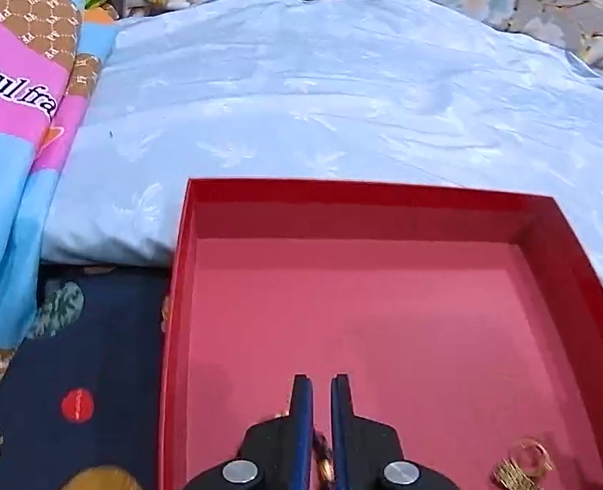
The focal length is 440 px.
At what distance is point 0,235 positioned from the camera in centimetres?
23.7

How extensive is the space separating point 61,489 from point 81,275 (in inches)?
6.17

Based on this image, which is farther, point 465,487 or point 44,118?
point 44,118

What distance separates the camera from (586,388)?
0.714ft

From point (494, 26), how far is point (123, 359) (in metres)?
1.077

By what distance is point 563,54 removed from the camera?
0.896m

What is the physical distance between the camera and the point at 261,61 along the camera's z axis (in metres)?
0.563

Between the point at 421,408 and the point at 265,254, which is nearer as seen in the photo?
the point at 421,408

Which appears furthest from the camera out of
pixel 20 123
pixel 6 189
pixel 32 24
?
pixel 32 24

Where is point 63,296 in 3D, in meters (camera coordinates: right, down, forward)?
(-0.167, 0.033, 0.272)

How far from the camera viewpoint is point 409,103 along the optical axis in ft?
1.654

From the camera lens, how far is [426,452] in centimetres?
19.4

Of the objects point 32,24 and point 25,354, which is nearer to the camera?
point 25,354

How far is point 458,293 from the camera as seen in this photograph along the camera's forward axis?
0.869ft

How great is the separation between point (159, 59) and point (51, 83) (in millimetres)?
215

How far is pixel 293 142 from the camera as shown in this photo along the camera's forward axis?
38.3 cm

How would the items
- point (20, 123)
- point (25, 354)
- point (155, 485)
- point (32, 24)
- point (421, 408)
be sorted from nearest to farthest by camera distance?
point (155, 485)
point (421, 408)
point (25, 354)
point (20, 123)
point (32, 24)

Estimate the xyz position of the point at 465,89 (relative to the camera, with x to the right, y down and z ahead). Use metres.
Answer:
(0.240, -0.235, 0.589)

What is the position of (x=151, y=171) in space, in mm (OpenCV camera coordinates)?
(-116, -57, 320)

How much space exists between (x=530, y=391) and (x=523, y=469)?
0.163 feet

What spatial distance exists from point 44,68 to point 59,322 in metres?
0.265

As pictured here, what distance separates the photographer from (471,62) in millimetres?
729

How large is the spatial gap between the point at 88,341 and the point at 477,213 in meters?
0.265
